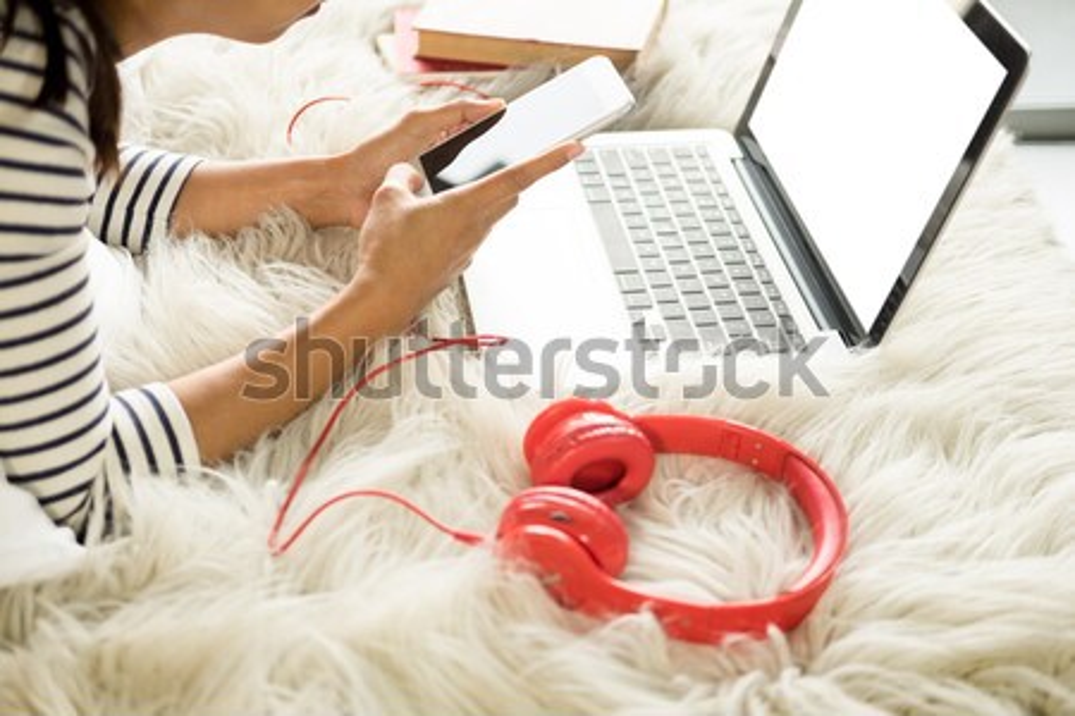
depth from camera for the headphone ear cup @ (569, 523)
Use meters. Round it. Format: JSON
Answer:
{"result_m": 1.0}
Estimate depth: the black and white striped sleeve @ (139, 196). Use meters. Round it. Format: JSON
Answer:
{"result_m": 1.3}
